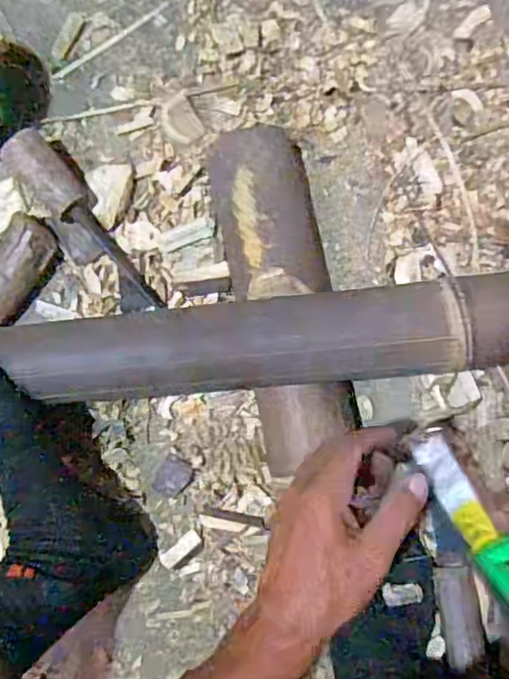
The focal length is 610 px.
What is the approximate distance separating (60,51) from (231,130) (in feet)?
0.594

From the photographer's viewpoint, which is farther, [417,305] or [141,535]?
[141,535]

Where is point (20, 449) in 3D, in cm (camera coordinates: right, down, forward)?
(-19.7, 9.3, 50.5)

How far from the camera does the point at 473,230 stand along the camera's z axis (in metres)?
0.549

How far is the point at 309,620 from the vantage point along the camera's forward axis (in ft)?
1.201

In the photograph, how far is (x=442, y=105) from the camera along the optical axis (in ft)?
1.841

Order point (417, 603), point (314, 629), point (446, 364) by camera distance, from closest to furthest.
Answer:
1. point (314, 629)
2. point (446, 364)
3. point (417, 603)

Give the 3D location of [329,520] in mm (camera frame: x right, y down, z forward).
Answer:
(48, 116, 388)

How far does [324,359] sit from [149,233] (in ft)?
0.687

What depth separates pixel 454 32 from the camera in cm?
56.5

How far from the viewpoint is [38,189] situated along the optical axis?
0.550 m

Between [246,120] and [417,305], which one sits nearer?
[417,305]

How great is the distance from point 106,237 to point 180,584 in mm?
328

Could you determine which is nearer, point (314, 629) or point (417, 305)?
point (314, 629)

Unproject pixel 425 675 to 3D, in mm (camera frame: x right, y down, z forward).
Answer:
(143, 281, 503)

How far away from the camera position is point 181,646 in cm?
55.3

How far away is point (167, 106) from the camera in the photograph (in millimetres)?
578

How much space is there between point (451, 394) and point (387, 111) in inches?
10.15

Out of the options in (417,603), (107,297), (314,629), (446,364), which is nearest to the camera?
(314,629)

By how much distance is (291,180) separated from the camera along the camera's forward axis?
536mm

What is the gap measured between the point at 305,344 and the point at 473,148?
0.248 meters

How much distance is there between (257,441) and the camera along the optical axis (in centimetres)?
55.6

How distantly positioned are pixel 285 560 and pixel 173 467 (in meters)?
0.198
